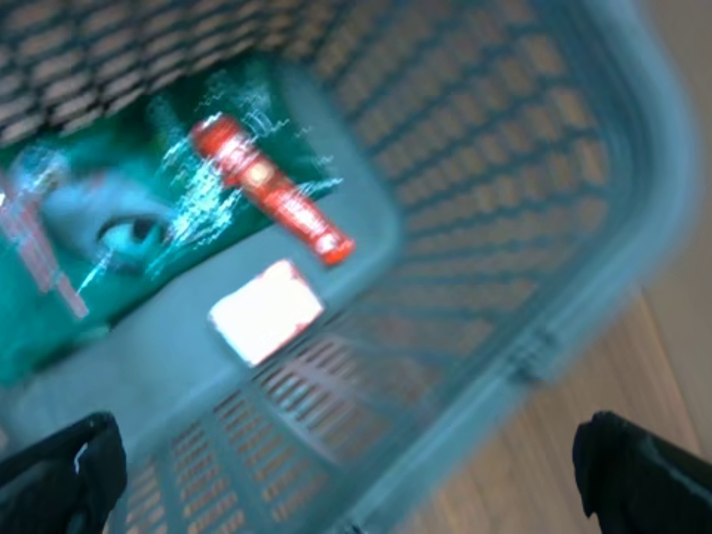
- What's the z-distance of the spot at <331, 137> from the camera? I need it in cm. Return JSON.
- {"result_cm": 45.2}
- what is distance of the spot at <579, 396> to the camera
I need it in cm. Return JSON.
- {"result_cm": 56.5}
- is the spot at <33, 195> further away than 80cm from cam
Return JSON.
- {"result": false}
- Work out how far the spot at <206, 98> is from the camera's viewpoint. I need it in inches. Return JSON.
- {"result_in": 15.2}
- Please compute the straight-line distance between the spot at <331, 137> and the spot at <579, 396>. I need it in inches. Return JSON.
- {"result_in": 16.2}
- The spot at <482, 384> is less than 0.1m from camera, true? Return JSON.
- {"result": false}
